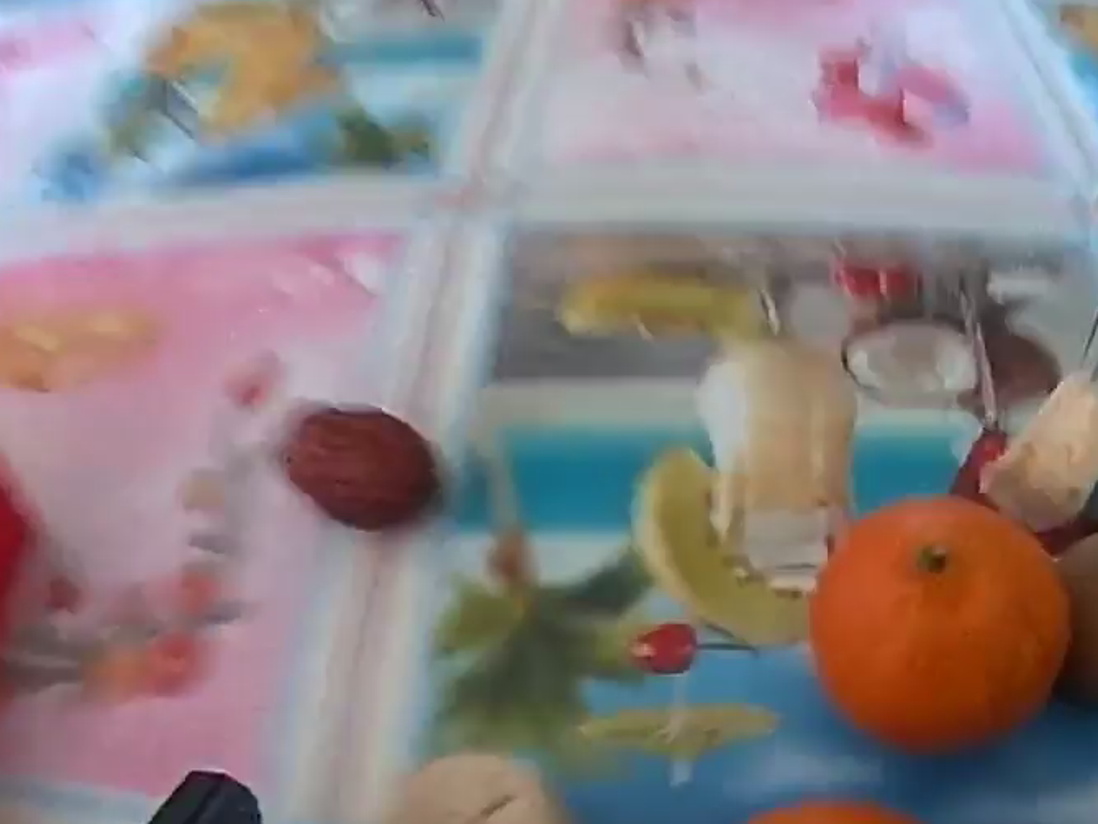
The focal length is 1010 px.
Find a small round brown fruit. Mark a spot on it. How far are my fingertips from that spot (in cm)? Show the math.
Where the fingertips would meet: pixel (683, 760), depth ≈ 13.1 cm
Small round brown fruit: pixel (364, 464), depth ≈ 15.0 cm
Forward = object depth − fingertip depth = 15.0 − 13.1 = 1.9 cm
Right of the fingertips ≈ -4.9 cm
Down from the fingertips ≈ -4.0 cm
Straight-line distance = √(forward² + right² + down²) = √(1.9² + (-4.9)² + (-4.0)²) = 6.6 cm
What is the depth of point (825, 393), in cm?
17.4
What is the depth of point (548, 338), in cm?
18.2
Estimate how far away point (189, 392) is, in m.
0.174
